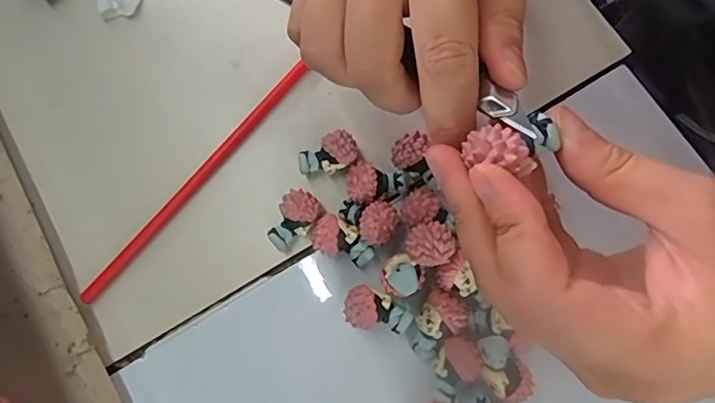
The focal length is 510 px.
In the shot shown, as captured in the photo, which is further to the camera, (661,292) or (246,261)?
(246,261)

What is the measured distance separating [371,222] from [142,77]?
0.150 metres

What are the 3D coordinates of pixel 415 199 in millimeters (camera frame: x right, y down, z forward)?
(26, -2, 235)

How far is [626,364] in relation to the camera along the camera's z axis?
13.1cm

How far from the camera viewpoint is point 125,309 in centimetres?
24.5

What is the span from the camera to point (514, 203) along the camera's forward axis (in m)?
0.136

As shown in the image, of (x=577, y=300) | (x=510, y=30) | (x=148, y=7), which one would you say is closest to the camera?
(x=577, y=300)

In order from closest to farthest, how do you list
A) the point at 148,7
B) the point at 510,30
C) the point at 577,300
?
the point at 577,300 < the point at 510,30 < the point at 148,7

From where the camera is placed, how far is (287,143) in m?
0.255

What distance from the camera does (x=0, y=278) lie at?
0.759 ft

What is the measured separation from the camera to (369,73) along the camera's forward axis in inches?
6.37

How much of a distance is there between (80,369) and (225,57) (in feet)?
0.544

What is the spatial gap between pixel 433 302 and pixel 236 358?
97mm

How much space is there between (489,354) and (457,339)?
1.4 centimetres

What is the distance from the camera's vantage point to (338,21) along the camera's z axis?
16.6cm

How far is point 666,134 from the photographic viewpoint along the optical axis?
260mm

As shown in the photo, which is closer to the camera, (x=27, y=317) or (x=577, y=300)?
(x=577, y=300)

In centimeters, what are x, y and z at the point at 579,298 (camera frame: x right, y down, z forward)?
(5.4, 2.3, 13.1)

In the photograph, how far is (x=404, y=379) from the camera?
0.789 ft

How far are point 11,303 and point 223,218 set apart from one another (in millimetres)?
102

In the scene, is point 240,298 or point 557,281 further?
point 240,298

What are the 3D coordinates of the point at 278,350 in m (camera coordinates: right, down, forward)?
(-0.038, 0.070, 0.248)

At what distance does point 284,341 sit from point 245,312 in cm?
2.3
